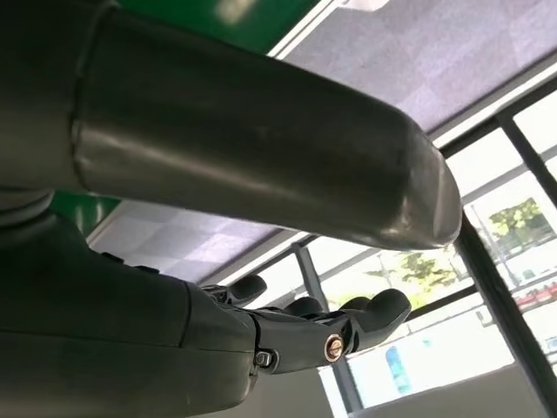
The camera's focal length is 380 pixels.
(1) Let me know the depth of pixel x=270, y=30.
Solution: 0.82m
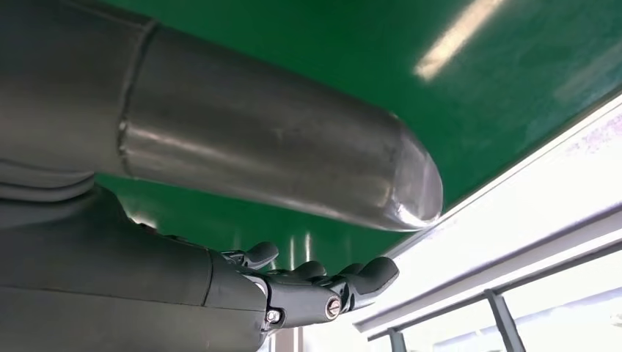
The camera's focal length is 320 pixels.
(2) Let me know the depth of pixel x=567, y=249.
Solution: 2.08m
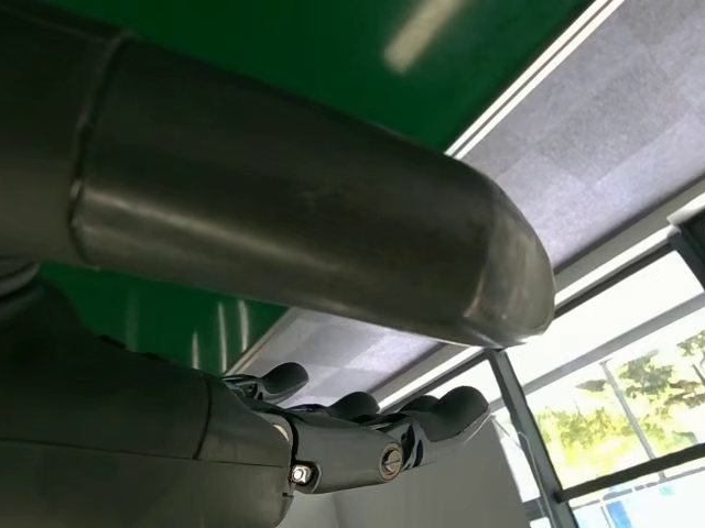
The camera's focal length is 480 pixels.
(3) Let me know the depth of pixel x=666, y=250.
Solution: 2.38m
